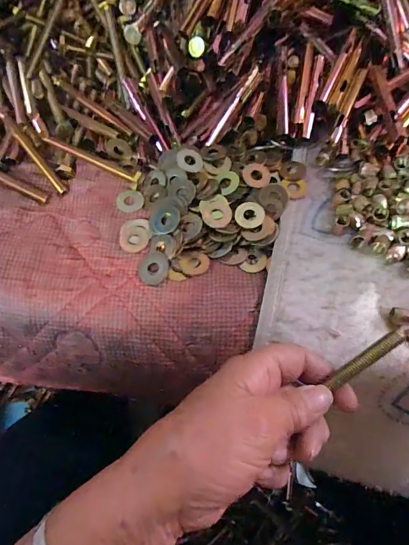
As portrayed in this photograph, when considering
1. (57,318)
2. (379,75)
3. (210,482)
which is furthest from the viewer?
(379,75)

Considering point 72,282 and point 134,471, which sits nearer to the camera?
point 134,471

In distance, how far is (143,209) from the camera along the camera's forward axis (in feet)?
1.04

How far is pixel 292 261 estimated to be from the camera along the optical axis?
0.914 feet

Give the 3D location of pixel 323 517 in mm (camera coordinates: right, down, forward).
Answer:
(196, 406, 588)

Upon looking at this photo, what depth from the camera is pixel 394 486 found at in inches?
9.51

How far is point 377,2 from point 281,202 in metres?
0.21

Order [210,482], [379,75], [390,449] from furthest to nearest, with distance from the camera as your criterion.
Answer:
[379,75], [390,449], [210,482]

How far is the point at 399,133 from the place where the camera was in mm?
299

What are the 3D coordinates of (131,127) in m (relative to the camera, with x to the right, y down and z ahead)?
(-0.069, -0.139, 0.340)

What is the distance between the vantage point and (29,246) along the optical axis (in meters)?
0.29

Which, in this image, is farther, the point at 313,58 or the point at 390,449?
the point at 313,58

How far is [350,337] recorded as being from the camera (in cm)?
25.8

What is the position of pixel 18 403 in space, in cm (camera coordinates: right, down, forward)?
(-36.4, 25.6, 69.6)

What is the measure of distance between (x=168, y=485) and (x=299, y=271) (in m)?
0.18

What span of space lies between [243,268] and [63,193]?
0.583 feet

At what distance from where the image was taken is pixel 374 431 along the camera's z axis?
0.792 feet

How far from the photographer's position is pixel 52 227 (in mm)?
305

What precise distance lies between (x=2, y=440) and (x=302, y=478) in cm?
55.4

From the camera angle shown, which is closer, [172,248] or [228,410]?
[228,410]

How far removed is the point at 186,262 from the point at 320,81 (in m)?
0.22

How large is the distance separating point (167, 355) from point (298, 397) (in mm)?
109

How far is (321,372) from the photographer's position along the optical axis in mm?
213
